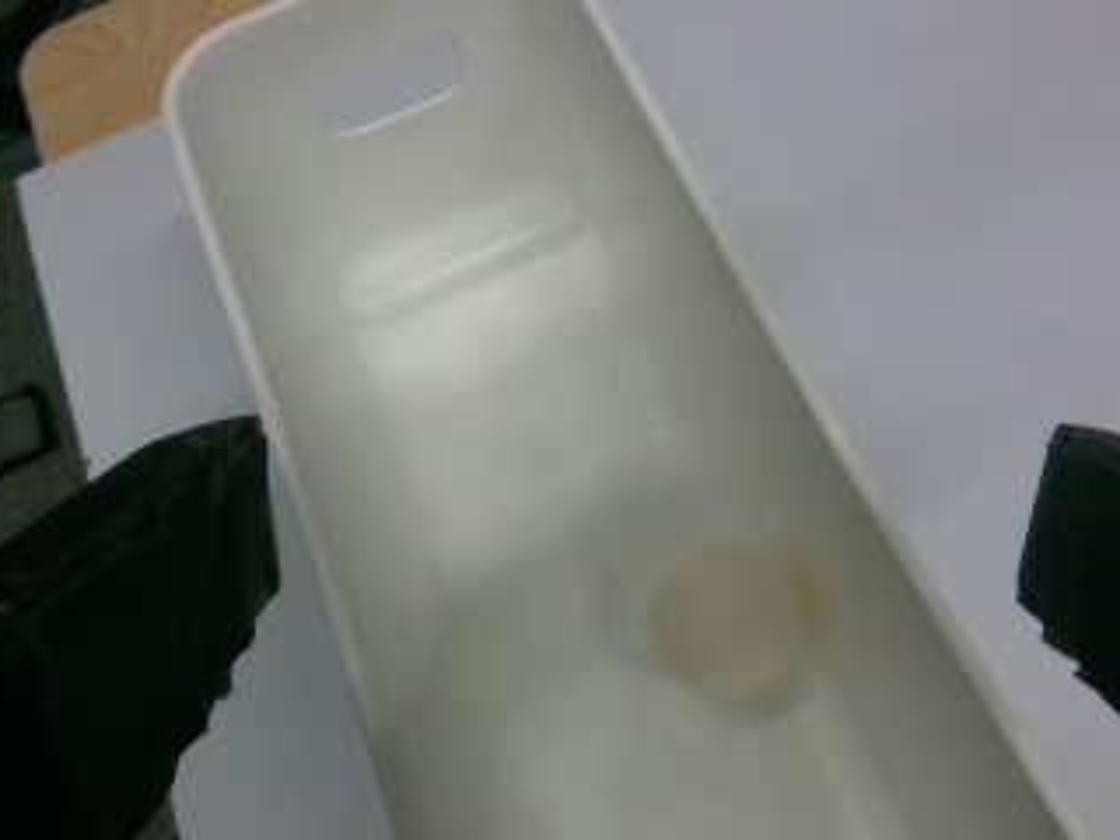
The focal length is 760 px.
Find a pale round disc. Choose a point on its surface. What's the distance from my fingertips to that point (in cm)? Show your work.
Where the fingertips would meet: at (642, 470), depth: about 11.4 cm
Pale round disc: at (729, 617), depth: about 21.4 cm
Forward = object depth - fingertip depth = 21.4 - 11.4 = 10.0 cm
Right of the fingertips: about 3.3 cm
Down from the fingertips: about 4.8 cm
Distance = sqrt(forward^2 + right^2 + down^2) = sqrt(10.0^2 + 3.3^2 + 4.8^2) = 11.6 cm
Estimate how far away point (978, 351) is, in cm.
23.2
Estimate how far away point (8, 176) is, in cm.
115.4
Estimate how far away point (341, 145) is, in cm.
21.5
